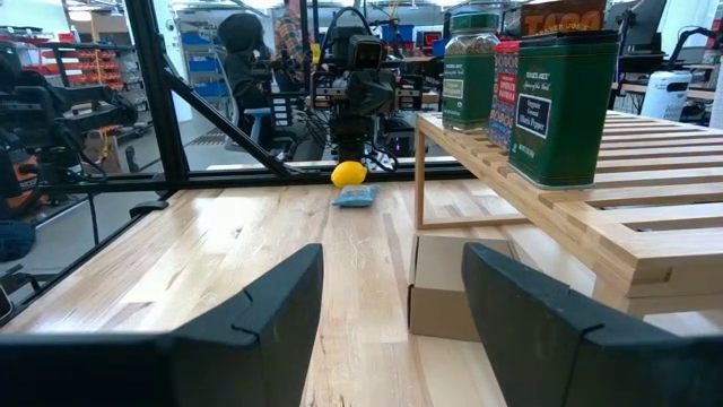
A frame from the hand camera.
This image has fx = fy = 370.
Question: Give the distance from the end effector fingertips to the black lid at <568, 37>.
a) 15.6 cm
b) 36.5 cm
c) 23.9 cm
Answer: a)

